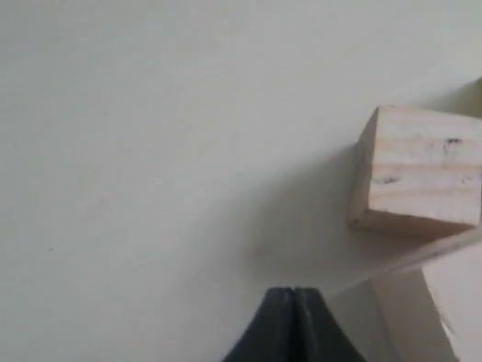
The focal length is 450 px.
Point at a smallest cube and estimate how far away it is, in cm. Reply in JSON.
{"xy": [417, 189], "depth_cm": 19.5}
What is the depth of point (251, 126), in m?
0.25
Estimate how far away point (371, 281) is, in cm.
23.3
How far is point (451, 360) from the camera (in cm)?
15.8
